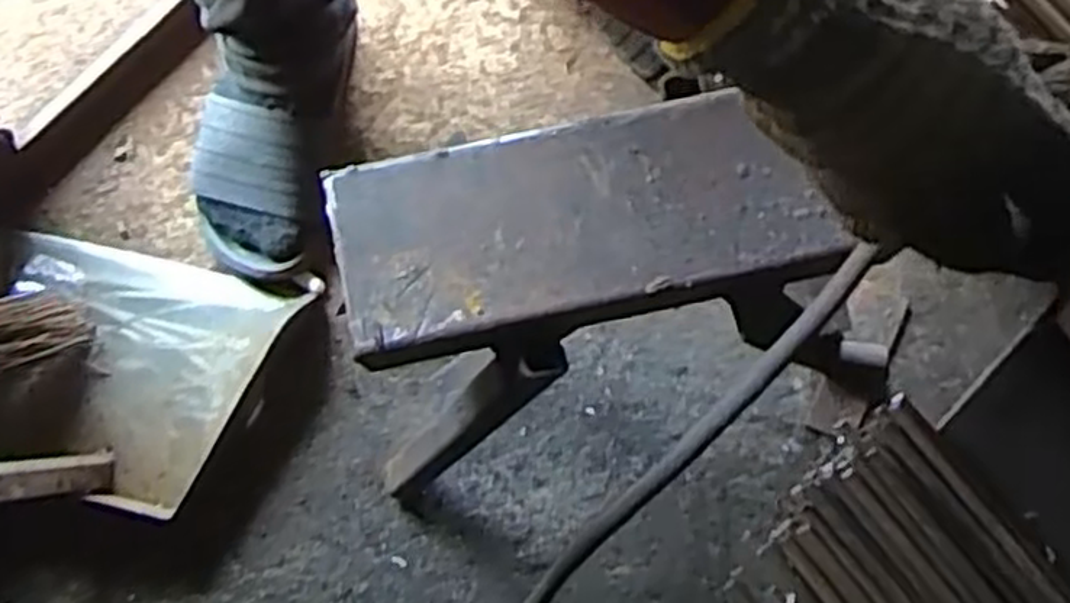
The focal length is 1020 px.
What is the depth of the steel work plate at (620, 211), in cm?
51.9
